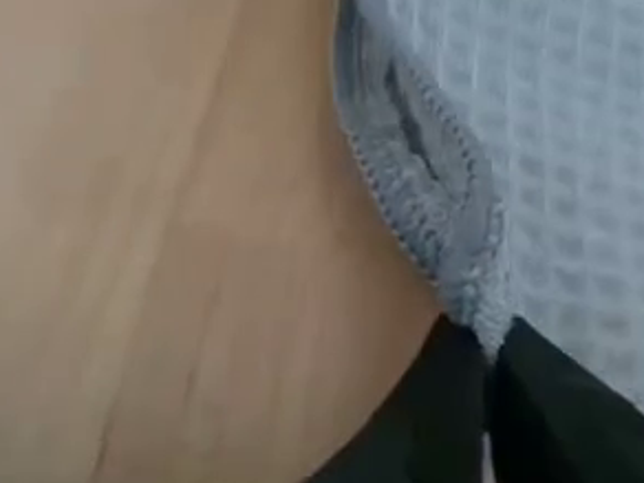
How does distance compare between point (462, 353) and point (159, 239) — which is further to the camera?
point (159, 239)

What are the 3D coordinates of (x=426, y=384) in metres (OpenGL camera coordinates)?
(0.012, -0.016, -0.080)

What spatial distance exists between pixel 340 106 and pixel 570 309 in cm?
5.4

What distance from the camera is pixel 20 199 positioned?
0.11m

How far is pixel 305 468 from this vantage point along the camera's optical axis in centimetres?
10.5

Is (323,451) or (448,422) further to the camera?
(323,451)

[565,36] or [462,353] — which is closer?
[462,353]

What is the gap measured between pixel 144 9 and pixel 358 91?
0.129ft

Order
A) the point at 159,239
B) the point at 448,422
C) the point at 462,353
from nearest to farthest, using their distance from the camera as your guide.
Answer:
1. the point at 448,422
2. the point at 462,353
3. the point at 159,239

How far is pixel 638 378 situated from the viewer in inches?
4.68

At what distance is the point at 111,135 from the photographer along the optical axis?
117mm

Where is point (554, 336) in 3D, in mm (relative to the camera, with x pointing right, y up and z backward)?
(40, -16, -118)

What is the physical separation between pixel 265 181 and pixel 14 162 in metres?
0.04

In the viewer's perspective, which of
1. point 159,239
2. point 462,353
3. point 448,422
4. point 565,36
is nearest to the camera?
point 448,422

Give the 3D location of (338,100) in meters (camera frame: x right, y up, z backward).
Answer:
(0.003, 0.025, -0.128)

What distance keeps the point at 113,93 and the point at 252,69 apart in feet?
0.08

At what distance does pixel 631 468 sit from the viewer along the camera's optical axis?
2.36 inches

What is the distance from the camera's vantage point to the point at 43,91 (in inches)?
4.64

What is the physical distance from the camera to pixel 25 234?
0.358 feet

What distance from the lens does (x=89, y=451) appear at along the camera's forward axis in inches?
3.94

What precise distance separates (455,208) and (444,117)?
17 millimetres

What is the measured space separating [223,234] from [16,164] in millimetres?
32

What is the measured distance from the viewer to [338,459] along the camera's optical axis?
0.07 metres
